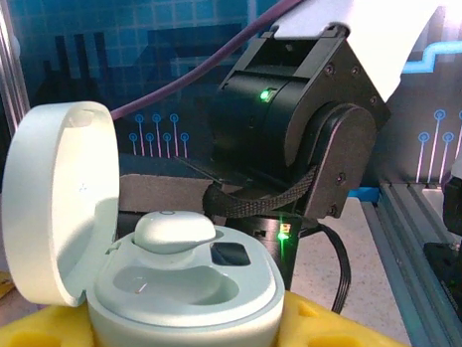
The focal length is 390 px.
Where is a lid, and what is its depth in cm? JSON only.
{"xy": [72, 249], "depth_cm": 8.3}
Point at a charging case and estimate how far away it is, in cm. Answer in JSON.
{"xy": [186, 315], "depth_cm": 6.1}
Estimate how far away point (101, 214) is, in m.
0.099
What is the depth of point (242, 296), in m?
0.065
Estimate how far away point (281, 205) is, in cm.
17.7
